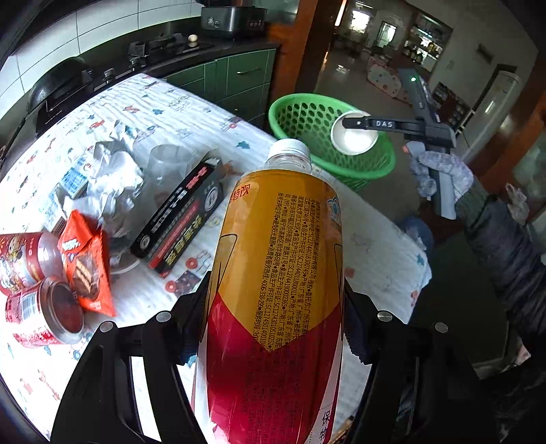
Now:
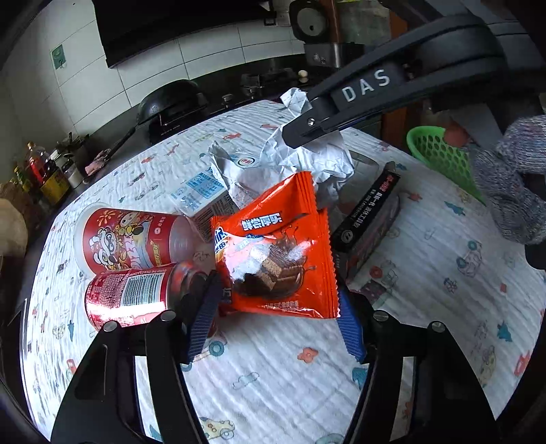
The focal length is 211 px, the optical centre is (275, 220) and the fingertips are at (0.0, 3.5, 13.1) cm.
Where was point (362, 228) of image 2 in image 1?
[159, 232]
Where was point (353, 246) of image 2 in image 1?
[149, 251]
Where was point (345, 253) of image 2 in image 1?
[142, 259]
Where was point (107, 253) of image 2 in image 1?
[7, 278]
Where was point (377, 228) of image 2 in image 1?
[183, 225]
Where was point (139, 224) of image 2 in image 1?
[19, 249]
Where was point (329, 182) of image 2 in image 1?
[125, 194]
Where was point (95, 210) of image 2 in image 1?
out of view
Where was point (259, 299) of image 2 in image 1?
[87, 299]
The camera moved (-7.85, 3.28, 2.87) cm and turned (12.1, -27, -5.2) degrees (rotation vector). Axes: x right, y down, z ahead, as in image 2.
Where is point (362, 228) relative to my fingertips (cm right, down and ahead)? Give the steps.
Same point in image 1: (159, 232)
Lens distortion: too large to triangulate
Depth by eye ≈ 13.9 cm
Right of the camera ≈ 6.1 cm
Down from the camera ≈ 0.5 cm
From the fingertips = (right, down, depth) - fingertips = (6.1, 0.5, 13.9) - (0.0, 3.5, 13.1) = (6.1, -3.0, 0.8) cm
Is that point where the fingertips would close? no
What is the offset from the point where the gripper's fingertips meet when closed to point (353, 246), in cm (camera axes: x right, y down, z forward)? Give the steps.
Same point in image 1: (149, 251)
Lens distortion: too large to triangulate
Depth by eye ≈ 13.2 cm
Right of the camera ≈ 5.1 cm
Down from the camera ≈ 1.7 cm
From the fingertips = (right, down, depth) - fingertips = (5.1, 1.7, 13.2) - (0.0, 3.5, 13.1) = (5.1, -1.8, 0.1) cm
Is that point where the fingertips would close? no
